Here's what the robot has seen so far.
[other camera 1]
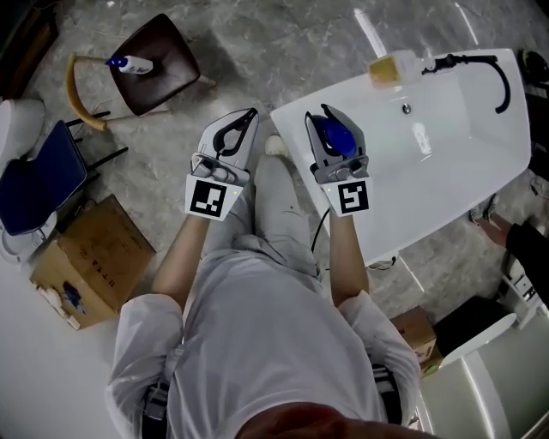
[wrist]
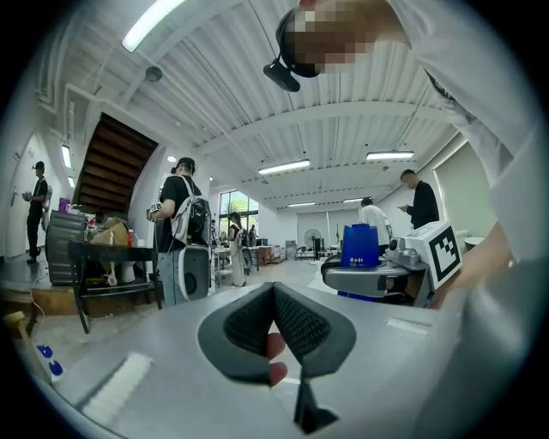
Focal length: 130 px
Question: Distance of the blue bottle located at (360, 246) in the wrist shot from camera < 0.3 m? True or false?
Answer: true

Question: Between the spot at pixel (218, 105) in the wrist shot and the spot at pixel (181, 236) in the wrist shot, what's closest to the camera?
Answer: the spot at pixel (181, 236) in the wrist shot

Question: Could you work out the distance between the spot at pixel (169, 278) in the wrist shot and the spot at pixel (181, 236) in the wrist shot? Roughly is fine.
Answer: 0.37 m

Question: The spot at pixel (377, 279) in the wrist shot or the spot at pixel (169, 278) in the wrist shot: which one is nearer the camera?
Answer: the spot at pixel (377, 279) in the wrist shot

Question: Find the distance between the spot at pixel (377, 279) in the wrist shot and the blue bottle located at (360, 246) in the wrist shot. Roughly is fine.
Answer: 0.05 m

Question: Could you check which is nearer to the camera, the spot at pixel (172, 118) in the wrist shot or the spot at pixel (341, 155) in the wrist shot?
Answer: the spot at pixel (172, 118) in the wrist shot

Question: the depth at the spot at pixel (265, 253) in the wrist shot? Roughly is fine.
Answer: 4.73 m

